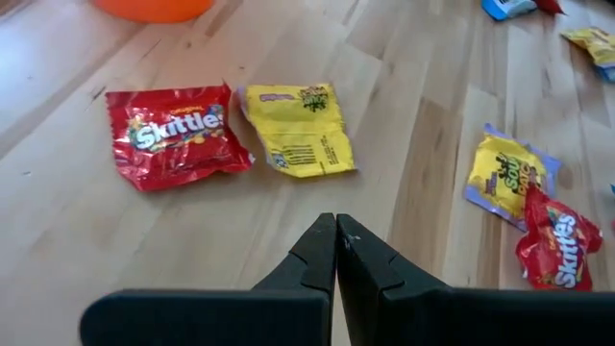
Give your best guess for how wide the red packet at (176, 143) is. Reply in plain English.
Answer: The real width of the red packet at (176, 143) is roughly 6.8 cm.
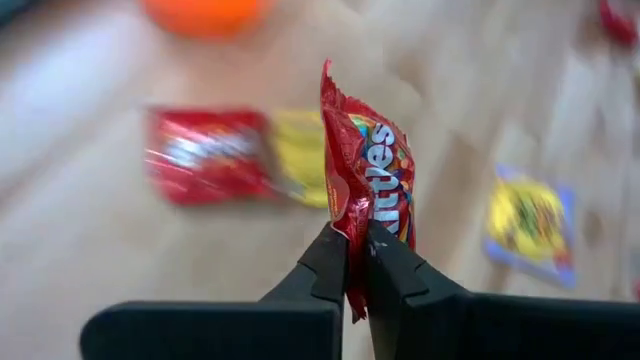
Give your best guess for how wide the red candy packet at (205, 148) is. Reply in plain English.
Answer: The real width of the red candy packet at (205, 148) is roughly 7.6 cm.
